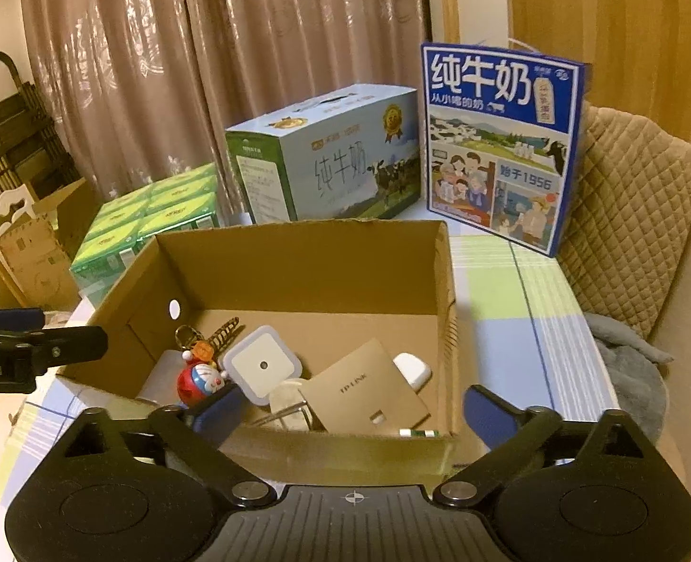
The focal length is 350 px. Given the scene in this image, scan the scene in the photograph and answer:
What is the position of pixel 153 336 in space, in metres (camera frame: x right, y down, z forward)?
(-0.228, 0.063, 0.374)

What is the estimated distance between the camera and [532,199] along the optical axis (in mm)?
428

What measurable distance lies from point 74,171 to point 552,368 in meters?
2.144

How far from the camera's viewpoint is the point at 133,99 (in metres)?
1.220

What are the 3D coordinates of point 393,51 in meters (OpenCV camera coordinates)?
(0.175, -0.872, 1.135)

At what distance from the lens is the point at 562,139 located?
34.8cm

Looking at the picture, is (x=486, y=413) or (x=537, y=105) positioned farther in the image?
(x=537, y=105)

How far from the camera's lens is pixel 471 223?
0.525m

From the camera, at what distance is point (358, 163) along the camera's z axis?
46.3 cm

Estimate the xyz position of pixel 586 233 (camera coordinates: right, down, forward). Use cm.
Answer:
(41.6, -8.9, 51.2)

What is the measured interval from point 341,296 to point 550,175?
0.308m

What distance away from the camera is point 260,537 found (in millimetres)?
43

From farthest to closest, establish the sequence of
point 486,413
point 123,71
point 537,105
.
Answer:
point 123,71 > point 537,105 > point 486,413

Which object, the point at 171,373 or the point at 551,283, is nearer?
the point at 171,373

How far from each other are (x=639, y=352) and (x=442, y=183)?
547mm

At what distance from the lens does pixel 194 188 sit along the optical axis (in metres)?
0.555

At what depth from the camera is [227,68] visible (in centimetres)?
113.9

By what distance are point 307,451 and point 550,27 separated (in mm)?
625

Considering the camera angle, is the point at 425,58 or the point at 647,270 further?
the point at 647,270

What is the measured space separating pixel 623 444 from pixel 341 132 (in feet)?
1.413

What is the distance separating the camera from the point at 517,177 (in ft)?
1.398

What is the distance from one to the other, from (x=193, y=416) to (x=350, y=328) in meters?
0.317

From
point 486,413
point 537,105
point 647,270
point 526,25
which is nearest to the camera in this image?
point 486,413
